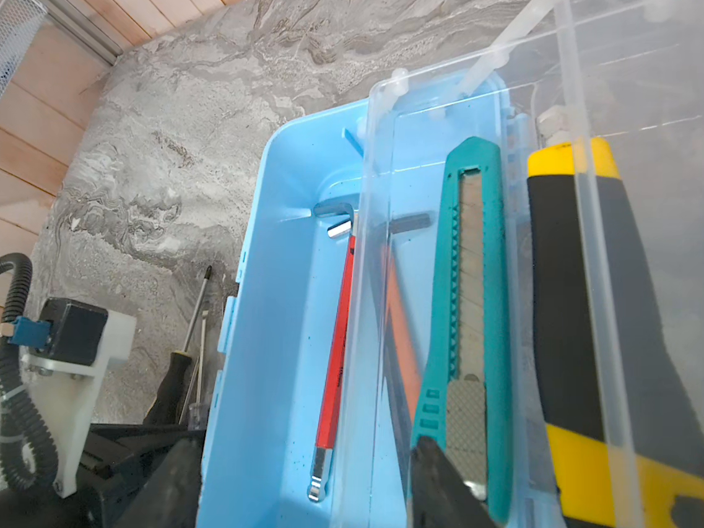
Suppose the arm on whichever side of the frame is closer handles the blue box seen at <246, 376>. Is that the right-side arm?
No
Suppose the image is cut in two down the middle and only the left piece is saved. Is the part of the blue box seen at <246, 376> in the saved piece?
Yes
